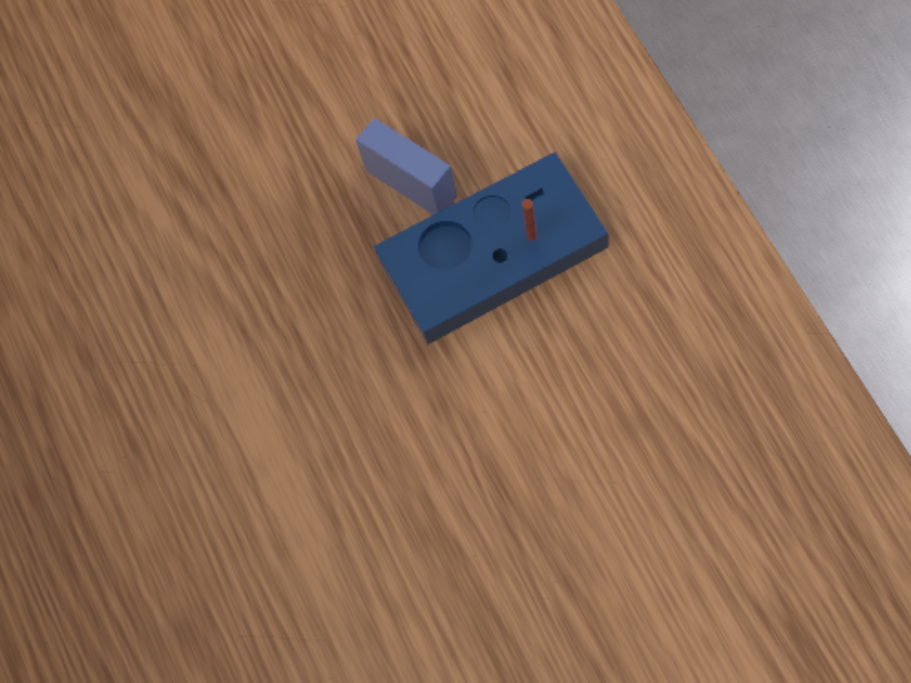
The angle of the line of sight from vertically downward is 22°.
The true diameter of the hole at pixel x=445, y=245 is 4 cm.
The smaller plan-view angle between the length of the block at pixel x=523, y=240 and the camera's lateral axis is 28°.
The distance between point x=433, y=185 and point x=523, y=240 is 7 cm.
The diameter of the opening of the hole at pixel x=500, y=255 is 1 cm.
